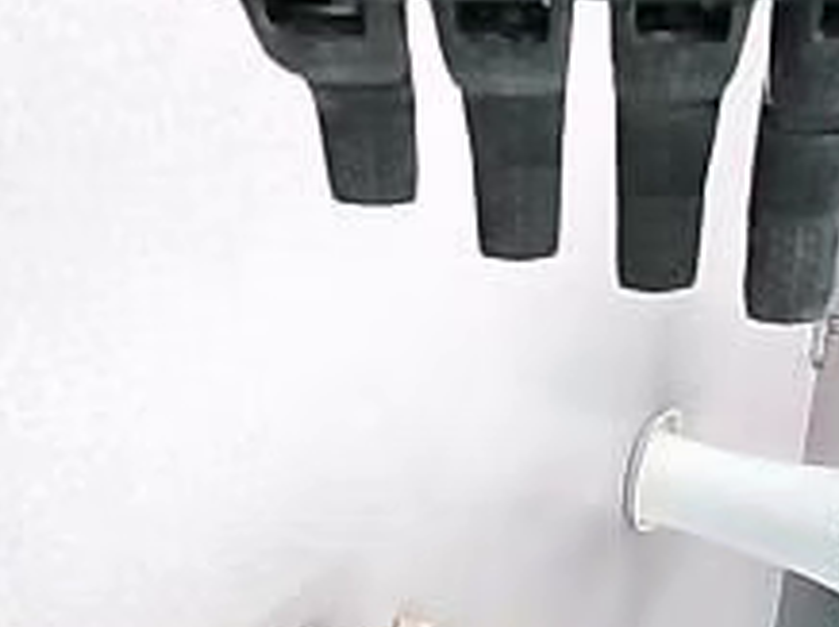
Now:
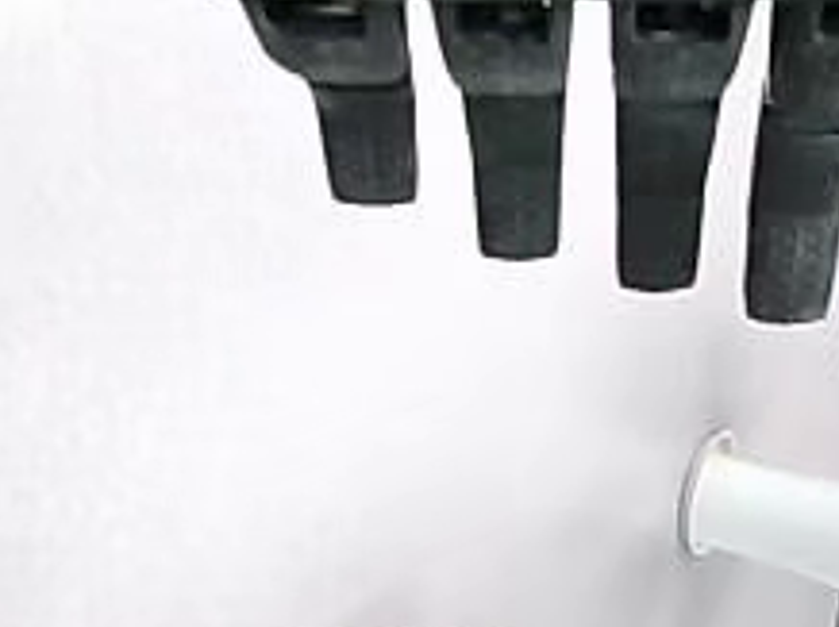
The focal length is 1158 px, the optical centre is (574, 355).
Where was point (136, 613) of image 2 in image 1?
[67, 595]
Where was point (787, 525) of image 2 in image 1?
[730, 502]
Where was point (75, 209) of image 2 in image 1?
[1, 186]
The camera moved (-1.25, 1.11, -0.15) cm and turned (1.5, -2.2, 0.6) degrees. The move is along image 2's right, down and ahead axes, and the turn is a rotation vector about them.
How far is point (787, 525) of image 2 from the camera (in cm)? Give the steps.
Match in image 1: (730, 502)
Lens distortion: small
Corrected for the turn = (730, 502) rotated by (-1.5, 2.2, -0.6) degrees = (778, 532)
Shift in x = 778 − 787 = -9 px, too small to triangulate
Depth by eye ≈ 191.0 cm
